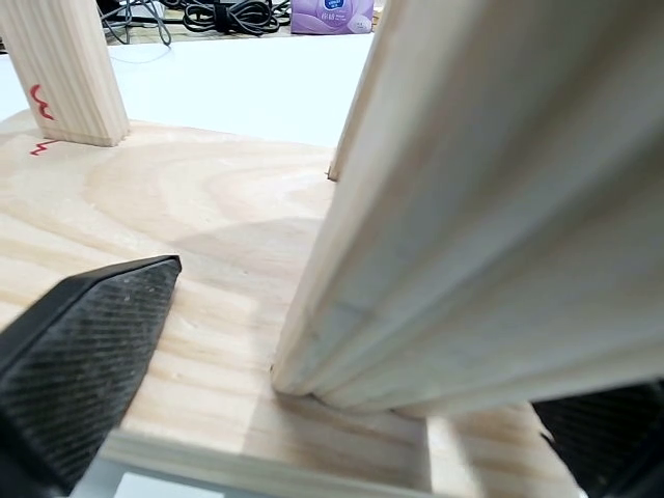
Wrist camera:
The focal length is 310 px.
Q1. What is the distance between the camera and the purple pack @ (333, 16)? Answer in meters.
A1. 0.462 m.

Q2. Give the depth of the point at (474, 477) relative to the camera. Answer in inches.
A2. 2.9 in.

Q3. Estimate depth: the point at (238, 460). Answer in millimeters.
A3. 70 mm.

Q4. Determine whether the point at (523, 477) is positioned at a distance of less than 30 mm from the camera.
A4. No.

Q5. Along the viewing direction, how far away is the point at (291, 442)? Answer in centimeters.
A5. 7.2 cm.

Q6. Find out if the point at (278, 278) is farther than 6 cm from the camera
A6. Yes.

